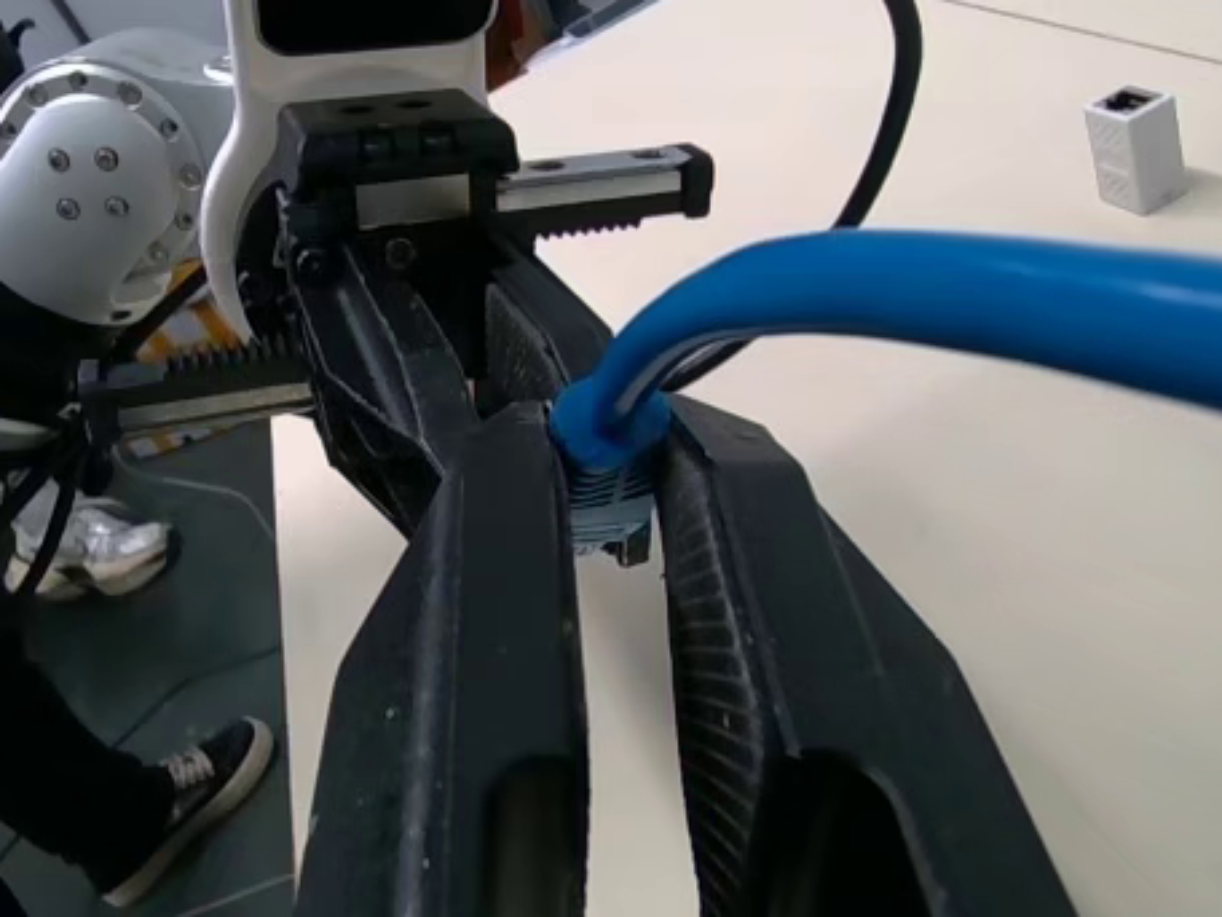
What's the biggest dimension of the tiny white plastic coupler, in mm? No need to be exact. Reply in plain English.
The real-world length of the tiny white plastic coupler comes to approximately 40 millimeters.
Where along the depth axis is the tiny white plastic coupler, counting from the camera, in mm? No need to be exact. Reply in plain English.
The range from the camera to the tiny white plastic coupler is 308 millimeters.
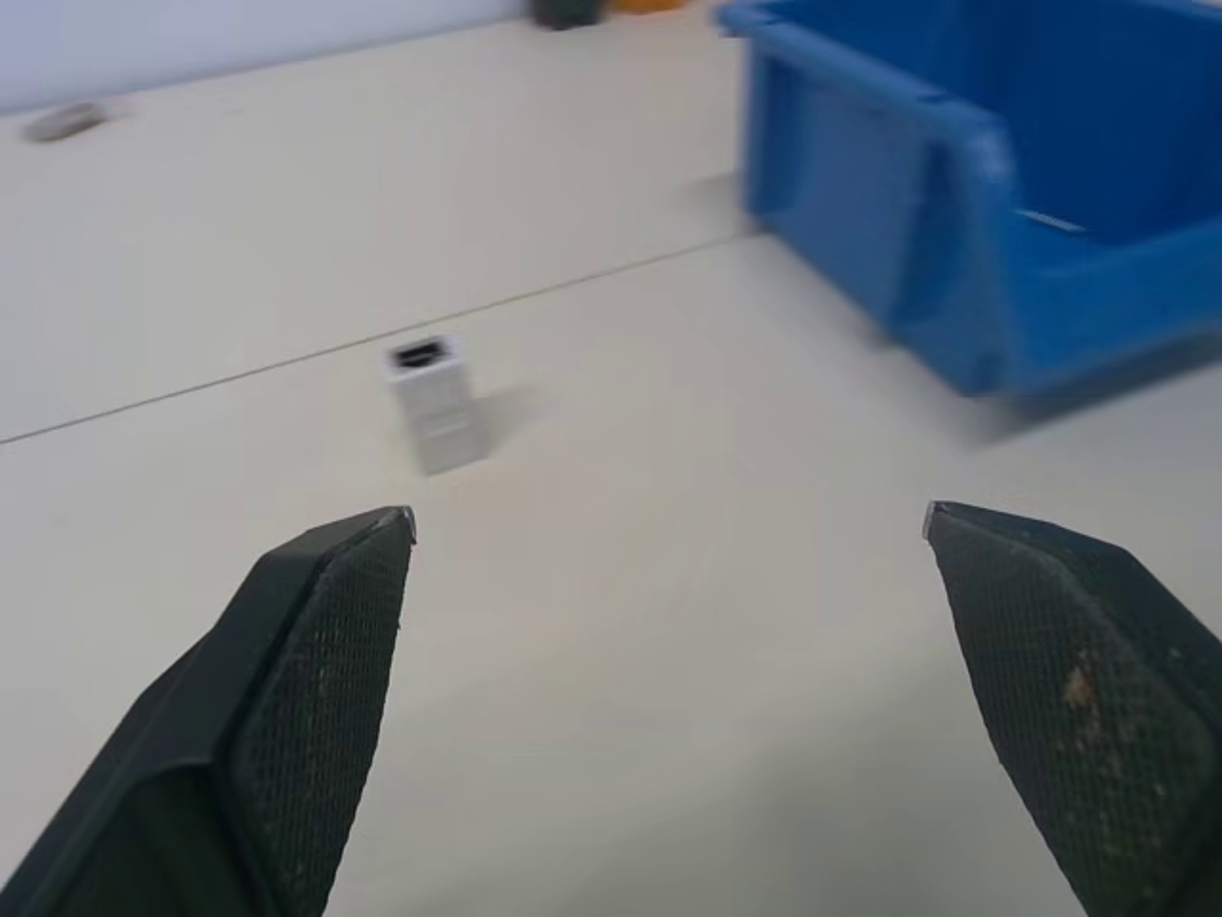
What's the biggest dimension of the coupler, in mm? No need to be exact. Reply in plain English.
The real-world length of the coupler comes to approximately 37 millimeters.
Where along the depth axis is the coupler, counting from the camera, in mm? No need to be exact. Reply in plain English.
The range from the camera to the coupler is 208 millimeters.
